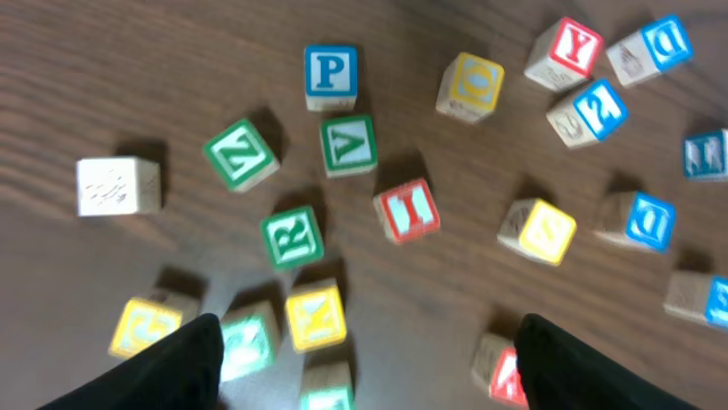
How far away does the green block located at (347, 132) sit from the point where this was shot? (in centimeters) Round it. That's 21 cm.
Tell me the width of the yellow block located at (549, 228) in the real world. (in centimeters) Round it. It's about 3 cm across.
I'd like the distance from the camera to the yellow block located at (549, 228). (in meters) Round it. The yellow block located at (549, 228) sits about 0.23 m away.
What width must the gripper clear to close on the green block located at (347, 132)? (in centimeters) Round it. Somewhere near 3 cm.
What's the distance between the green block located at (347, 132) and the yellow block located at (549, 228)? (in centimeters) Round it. Around 14 cm.
